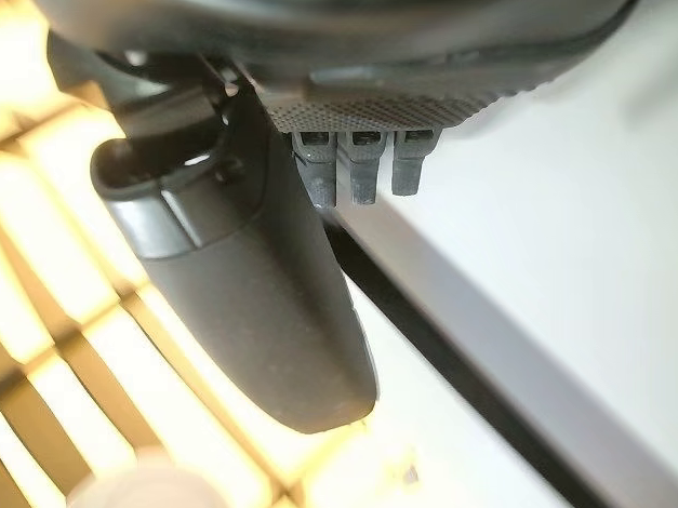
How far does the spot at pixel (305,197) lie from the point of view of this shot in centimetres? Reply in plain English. Around 7.2 centimetres.
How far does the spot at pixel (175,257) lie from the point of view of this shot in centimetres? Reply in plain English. Around 6.0 centimetres.
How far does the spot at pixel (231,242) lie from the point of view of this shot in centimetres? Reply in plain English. Around 5.8 centimetres.
